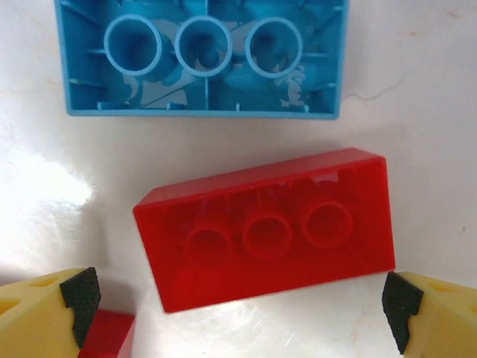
**Question:** Image-space vertical direction of the blue lego near x=201, y=56 relative to the red lego near x=264, y=239: up or down?
**Answer:** Up.

**Question:** Which horizontal direction in the frame should the gripper slide to get away from the blue lego near x=201, y=56?
**Answer:** Right.

